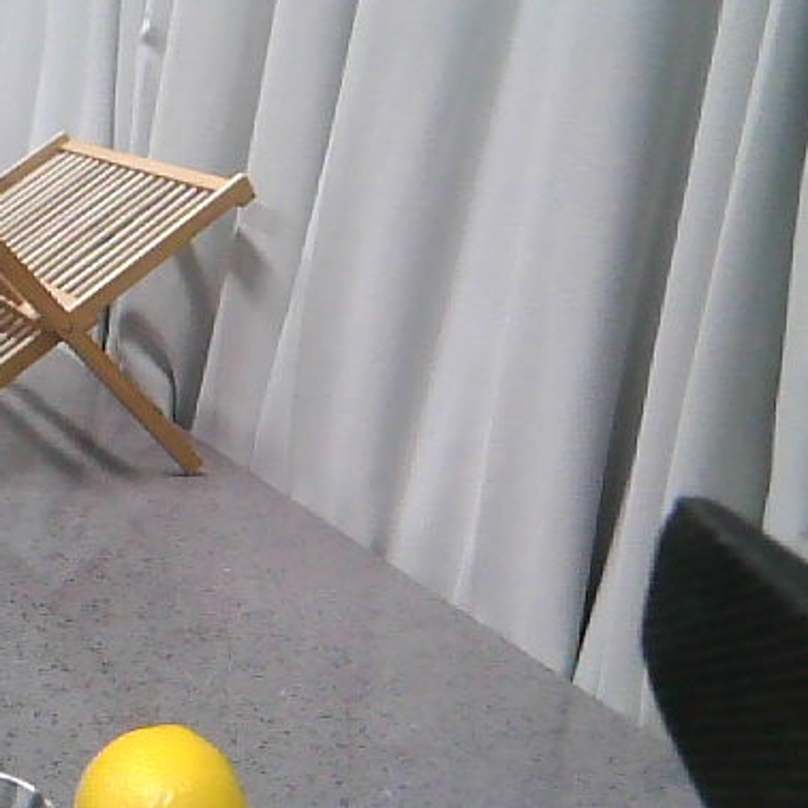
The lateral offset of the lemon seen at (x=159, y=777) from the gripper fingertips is 5 cm left.
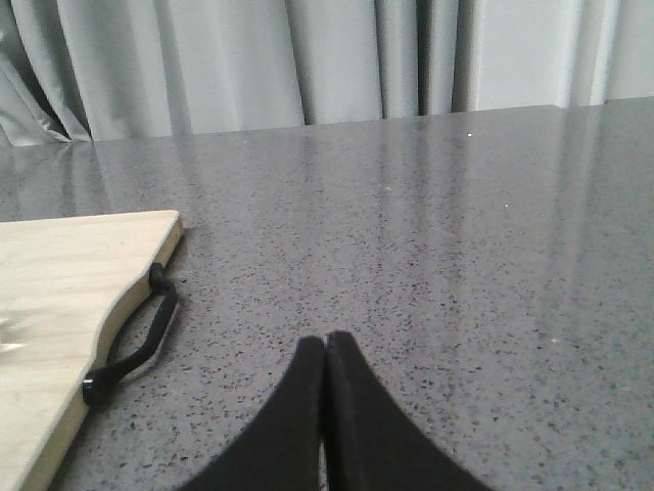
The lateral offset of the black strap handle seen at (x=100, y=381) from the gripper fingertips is 10 cm left.
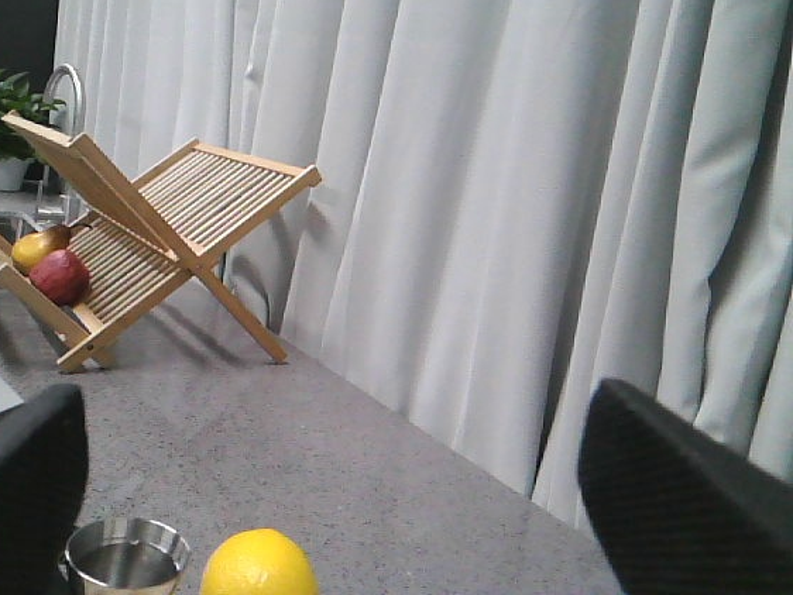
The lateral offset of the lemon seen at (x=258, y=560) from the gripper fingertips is 5 cm left.
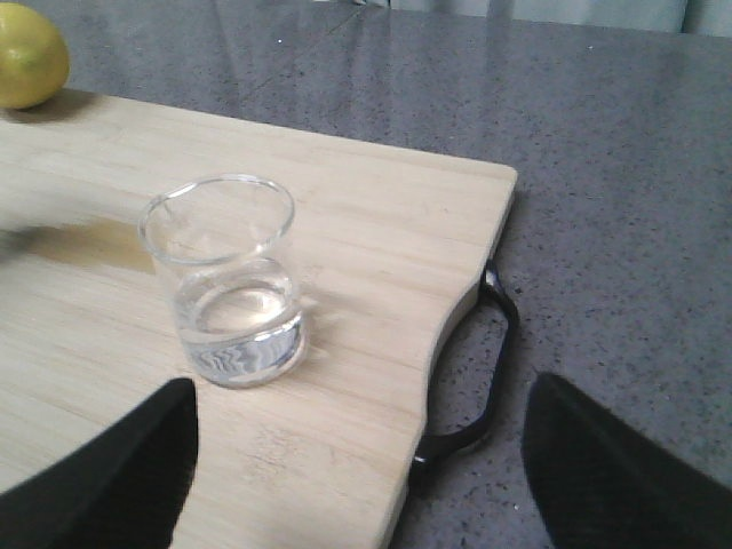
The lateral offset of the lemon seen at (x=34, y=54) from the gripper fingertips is 20 cm left.
